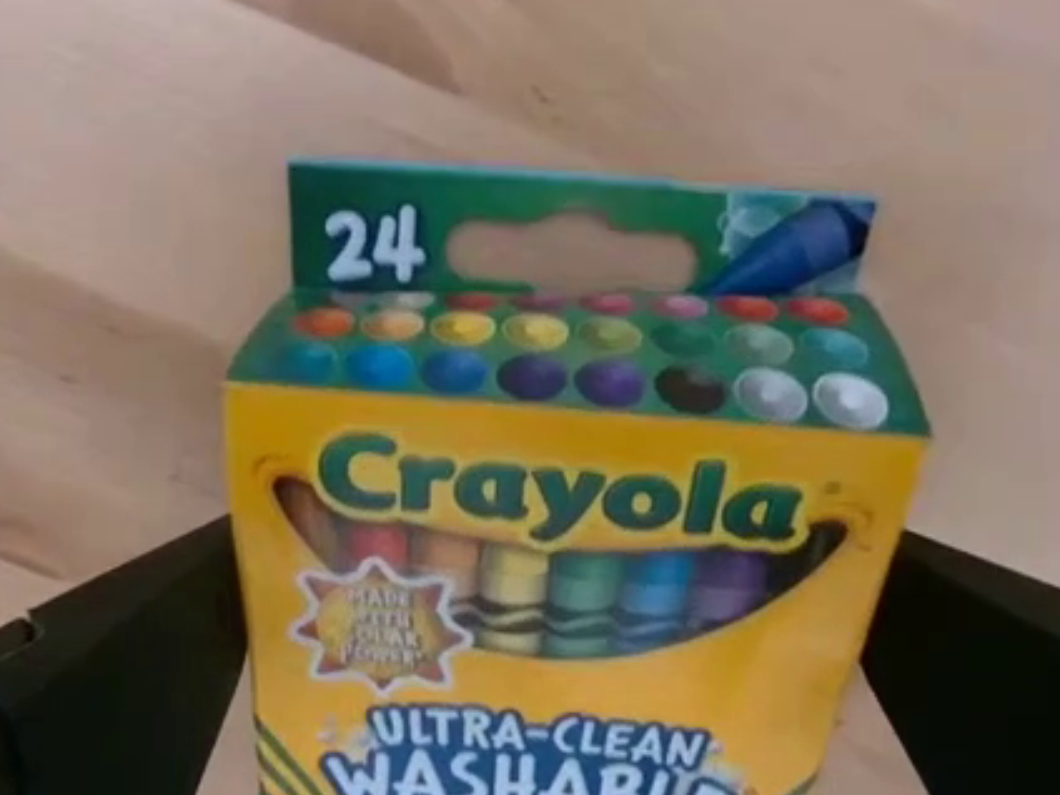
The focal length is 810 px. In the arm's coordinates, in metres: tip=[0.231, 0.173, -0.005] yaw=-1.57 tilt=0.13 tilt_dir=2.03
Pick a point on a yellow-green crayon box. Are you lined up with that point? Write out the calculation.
Yellow-green crayon box: at (575, 580)
Going straight down, the gripper lands at: (574, 540)
Gap right in the image ≈ 0.000 m
Gap up in the image ≈ 0.005 m (measured parallel to the ground, though from here the point appears below the landing spot)
Image right, in the arm's axes = (cos(yaw), sin(yaw)) = (cos(-1.57), sin(-1.57)) = (0.001, -1.000)
Image up, in the arm's axes = (-sin(yaw), cos(yaw)) = (1.000, 0.001)
Move = gap right × image right + gap up × image up = 0.000 × (0.001, -1.000) + 0.005 × (1.000, 0.001) = (0.005, 0.000) m
Target = tip + move = (0.231, 0.173) + (0.005, 0.000) = (0.236, 0.173) m
Length of the move = √(0.005² + 0.000²) = 0.005 m
Lined up (within 0.02 m)? 0.005 < 0.02, so yes
